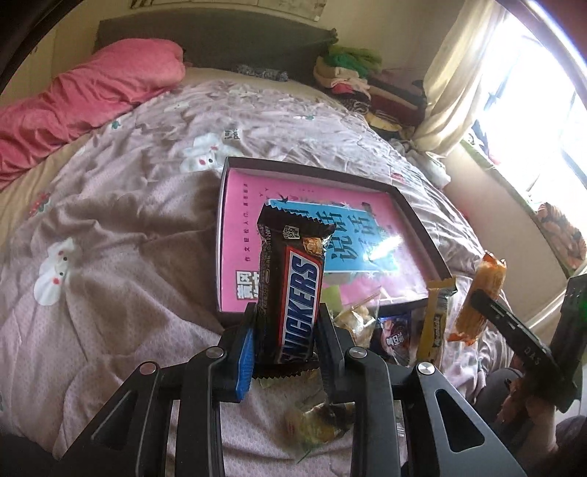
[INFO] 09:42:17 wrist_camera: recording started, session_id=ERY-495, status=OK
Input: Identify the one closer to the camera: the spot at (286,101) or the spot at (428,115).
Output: the spot at (286,101)
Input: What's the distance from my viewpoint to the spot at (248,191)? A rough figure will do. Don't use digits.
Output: eleven inches
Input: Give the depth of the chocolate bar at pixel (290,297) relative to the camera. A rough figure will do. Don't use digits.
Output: four inches
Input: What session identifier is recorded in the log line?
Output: The recorded session identifier is ERY-495.
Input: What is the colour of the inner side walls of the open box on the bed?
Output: Pink
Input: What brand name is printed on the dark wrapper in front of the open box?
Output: The wrapper is marked with the word "SNICKERS".
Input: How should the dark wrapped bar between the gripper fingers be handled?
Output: It should be held with a gentle but secure grip so that its contents are not crushed and its wrapper is not torn.
